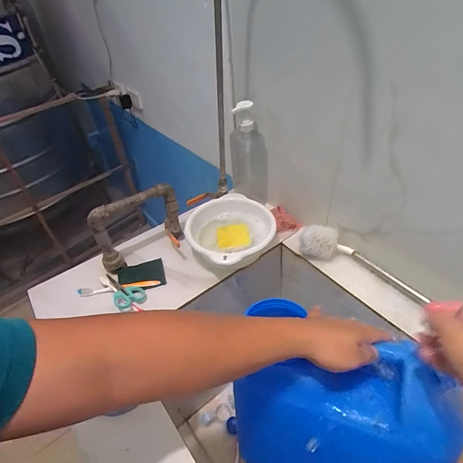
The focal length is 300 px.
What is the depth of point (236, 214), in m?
0.672
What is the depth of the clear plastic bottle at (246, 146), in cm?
78.3
